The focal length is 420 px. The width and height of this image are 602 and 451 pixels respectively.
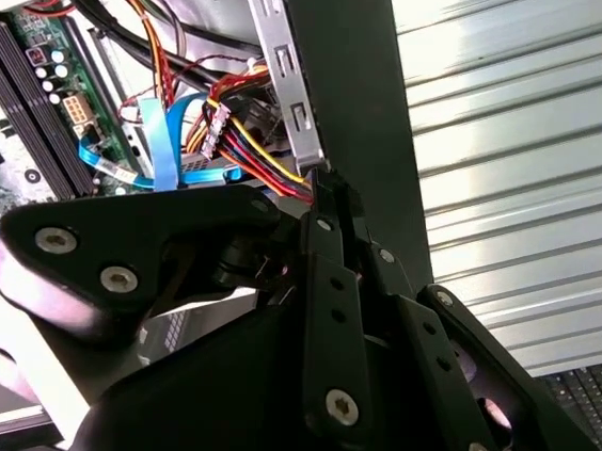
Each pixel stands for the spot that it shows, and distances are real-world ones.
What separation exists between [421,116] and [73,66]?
0.268 m

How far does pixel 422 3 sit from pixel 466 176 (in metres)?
0.149

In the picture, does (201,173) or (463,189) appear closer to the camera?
(201,173)

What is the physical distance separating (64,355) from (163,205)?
3.8 centimetres

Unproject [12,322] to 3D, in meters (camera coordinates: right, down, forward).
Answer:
(-0.051, 0.017, 0.073)

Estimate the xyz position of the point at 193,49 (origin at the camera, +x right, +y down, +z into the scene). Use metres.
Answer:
(-0.079, -0.130, 0.310)

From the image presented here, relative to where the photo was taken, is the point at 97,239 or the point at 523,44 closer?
the point at 97,239

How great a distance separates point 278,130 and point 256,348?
0.219 m

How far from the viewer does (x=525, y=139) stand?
0.360 meters

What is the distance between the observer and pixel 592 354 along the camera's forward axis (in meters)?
0.489

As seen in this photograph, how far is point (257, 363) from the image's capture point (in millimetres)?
75

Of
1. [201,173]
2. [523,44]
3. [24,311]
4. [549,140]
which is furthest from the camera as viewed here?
[549,140]

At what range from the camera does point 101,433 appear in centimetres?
5.4

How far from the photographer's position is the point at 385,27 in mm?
152

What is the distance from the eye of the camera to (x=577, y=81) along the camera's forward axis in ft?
1.105

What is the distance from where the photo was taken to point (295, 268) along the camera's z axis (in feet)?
0.343

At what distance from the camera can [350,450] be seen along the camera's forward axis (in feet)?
0.199

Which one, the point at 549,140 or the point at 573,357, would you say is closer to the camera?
the point at 549,140

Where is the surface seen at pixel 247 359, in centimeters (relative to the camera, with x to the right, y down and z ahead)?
(-1.0, 2.4, 7.4)

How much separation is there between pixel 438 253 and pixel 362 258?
1.036 feet

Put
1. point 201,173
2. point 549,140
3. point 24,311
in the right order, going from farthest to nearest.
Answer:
point 549,140 → point 201,173 → point 24,311

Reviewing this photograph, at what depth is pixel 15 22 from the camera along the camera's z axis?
285mm

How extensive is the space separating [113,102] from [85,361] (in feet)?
0.975
